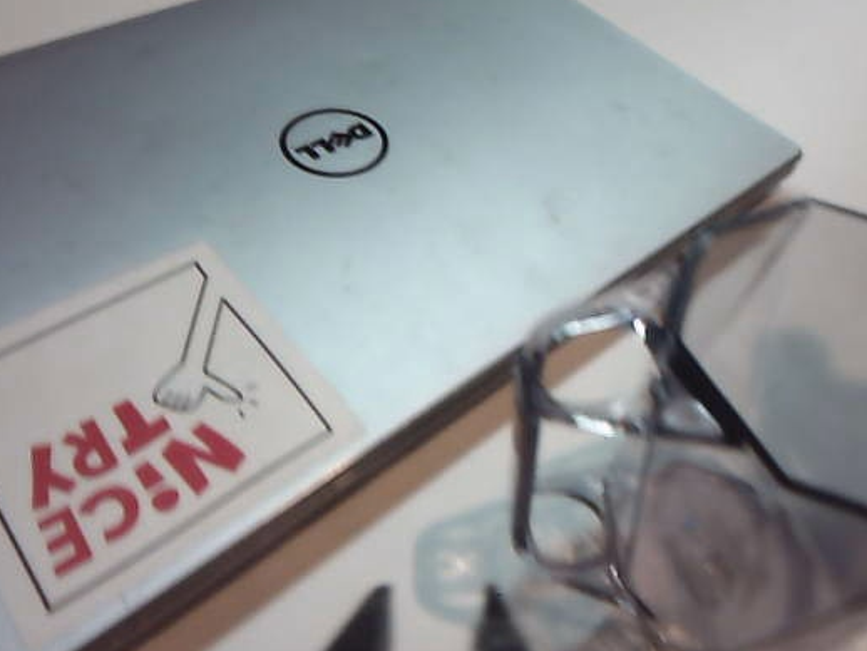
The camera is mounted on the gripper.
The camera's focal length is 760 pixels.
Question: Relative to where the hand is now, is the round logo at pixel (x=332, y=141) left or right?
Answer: Left.

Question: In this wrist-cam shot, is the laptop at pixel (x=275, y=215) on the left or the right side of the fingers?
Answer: Left.

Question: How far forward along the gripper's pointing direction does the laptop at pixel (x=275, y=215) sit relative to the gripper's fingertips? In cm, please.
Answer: 18.0 cm.

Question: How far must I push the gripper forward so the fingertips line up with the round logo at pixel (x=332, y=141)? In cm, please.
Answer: 22.1 cm.

